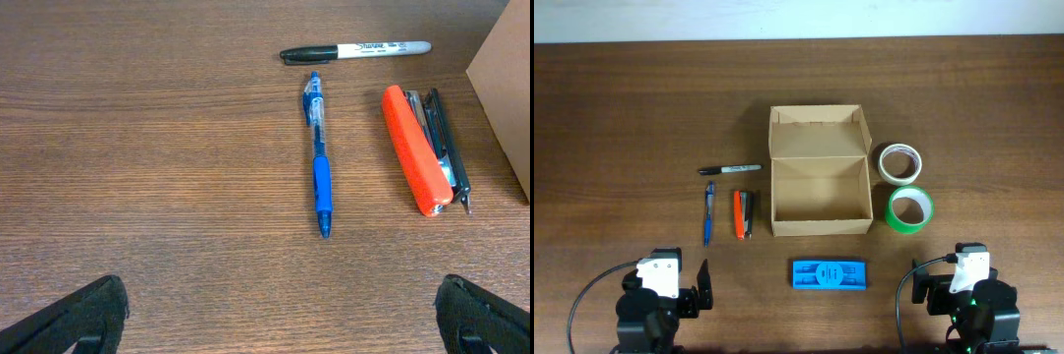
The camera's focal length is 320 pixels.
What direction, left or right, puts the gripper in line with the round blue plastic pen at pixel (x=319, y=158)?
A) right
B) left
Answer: A
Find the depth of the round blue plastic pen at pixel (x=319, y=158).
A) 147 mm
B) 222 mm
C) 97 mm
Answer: B
